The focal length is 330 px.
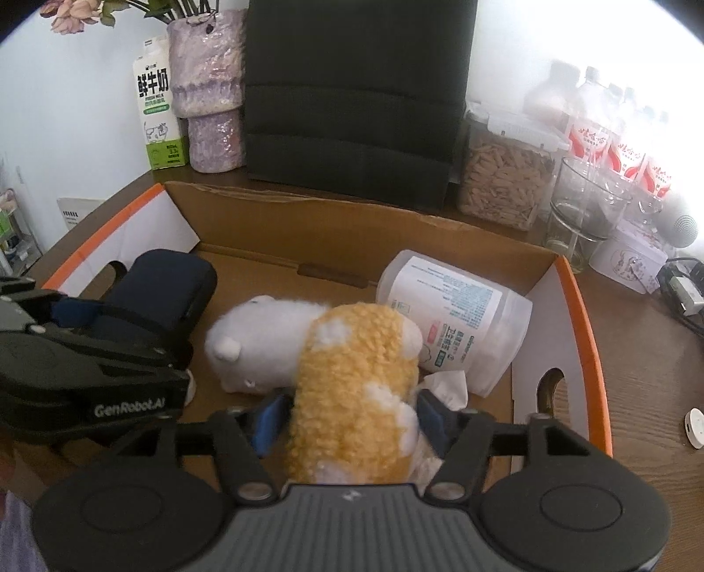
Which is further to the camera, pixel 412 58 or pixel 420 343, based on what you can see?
pixel 412 58

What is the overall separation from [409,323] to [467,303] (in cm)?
3.3

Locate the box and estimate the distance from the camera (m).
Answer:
[585,352], 0.139 m

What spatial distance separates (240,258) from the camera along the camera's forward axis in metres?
0.274

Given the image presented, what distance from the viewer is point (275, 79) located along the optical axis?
11.57 inches

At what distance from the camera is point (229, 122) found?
365 millimetres

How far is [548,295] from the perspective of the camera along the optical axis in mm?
192

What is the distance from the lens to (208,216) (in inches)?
9.99

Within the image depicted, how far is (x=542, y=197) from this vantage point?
0.308 m

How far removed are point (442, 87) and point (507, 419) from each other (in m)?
0.294

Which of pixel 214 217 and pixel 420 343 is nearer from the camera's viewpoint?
pixel 420 343

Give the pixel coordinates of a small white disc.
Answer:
(695, 423)

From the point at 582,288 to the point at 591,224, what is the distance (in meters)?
0.070

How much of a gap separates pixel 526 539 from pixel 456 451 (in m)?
0.032

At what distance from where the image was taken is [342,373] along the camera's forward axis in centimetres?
13.4

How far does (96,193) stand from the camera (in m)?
0.677

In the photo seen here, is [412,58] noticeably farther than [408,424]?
Yes

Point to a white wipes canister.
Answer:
[458,317]

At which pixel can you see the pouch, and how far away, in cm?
(167, 282), 18.9 cm

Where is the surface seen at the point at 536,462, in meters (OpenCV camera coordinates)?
(0.042, 0.033, 0.061)

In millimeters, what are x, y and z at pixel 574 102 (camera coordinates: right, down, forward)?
(272, -264, 264)
